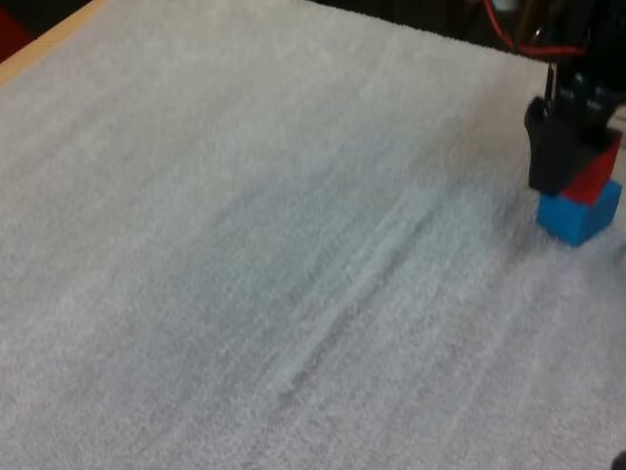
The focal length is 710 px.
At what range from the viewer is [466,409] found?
42.9 cm

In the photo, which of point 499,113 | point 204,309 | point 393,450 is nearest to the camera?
point 393,450

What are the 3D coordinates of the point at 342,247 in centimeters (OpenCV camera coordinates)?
(2.2, 1.0, 53.2)

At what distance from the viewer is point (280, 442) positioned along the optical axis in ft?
1.41

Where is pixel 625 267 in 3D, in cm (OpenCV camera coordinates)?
(21.8, 2.3, 48.8)

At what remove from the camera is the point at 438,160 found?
58.5 centimetres

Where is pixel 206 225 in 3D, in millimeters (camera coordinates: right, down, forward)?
(-83, -7, 564)

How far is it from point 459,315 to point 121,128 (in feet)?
1.18

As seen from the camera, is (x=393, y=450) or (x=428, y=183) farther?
(x=428, y=183)

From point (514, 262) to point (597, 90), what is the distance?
6.06 inches

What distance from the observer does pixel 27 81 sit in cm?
72.6

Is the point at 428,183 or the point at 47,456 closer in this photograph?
the point at 47,456

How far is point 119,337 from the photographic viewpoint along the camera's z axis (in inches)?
19.63

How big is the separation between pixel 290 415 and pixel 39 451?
6.14 inches

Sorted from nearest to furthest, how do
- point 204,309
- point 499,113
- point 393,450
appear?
point 393,450, point 204,309, point 499,113

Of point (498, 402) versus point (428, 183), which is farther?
point (428, 183)

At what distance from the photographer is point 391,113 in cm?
63.3

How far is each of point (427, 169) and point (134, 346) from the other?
0.27 metres

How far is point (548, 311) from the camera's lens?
0.47 m

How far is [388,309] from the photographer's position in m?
0.49

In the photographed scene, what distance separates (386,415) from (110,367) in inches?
7.43

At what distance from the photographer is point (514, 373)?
1.449 feet

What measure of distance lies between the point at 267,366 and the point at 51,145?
0.32m
